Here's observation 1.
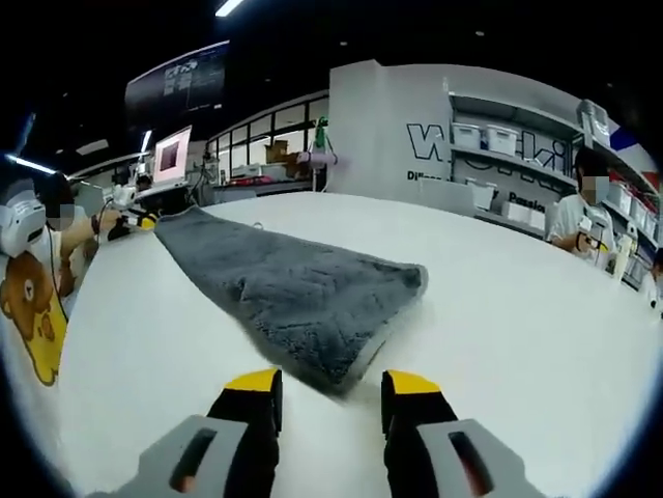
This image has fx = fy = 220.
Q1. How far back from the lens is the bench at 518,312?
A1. It's about 191mm away.

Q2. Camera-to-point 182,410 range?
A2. The camera is 90mm from point 182,410.

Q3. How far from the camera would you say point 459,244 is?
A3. 424mm, roughly.

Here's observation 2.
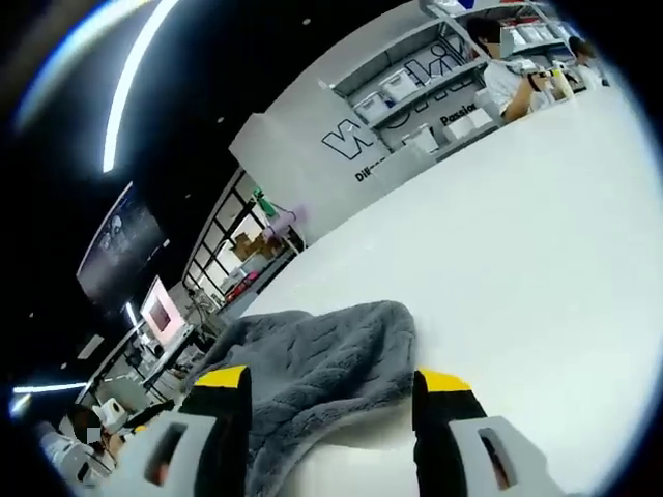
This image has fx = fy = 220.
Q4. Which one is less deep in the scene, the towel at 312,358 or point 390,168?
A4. The towel at 312,358 is closest.

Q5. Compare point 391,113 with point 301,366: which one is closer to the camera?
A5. Going with point 301,366.

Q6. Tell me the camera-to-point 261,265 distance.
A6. Depth: 2887mm.

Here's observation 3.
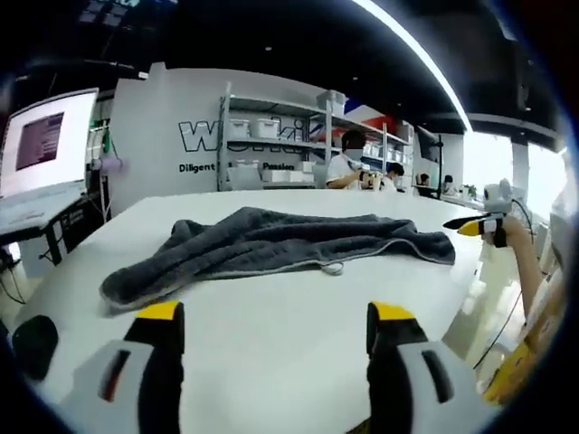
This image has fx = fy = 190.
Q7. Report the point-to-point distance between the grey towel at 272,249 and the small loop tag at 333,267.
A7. My estimate is 106mm.

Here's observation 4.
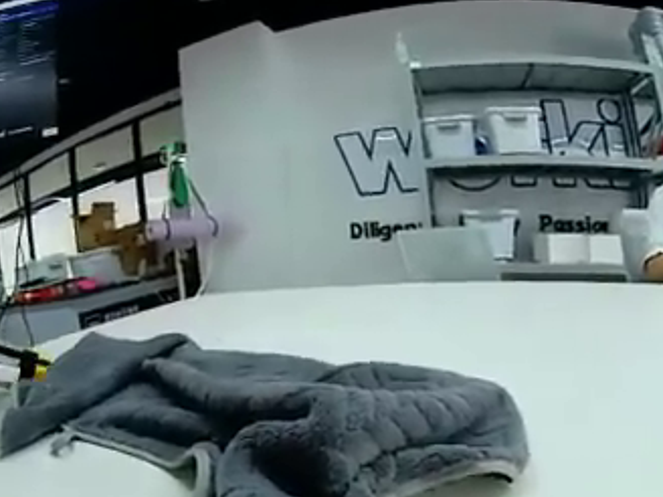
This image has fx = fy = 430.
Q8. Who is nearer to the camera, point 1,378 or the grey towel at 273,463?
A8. Looks like the grey towel at 273,463.

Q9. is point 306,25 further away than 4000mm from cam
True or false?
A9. false

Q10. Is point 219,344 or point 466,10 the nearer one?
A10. Point 219,344, it seems.

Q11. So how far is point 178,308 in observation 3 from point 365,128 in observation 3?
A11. Estimated: 3851mm.

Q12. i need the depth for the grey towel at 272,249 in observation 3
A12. Looks like 322mm.

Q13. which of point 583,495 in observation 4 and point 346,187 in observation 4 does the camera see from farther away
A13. I think point 346,187 in observation 4.

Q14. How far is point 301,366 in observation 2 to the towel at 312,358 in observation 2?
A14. Around 15mm.

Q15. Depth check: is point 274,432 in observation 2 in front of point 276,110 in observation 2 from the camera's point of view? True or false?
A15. true

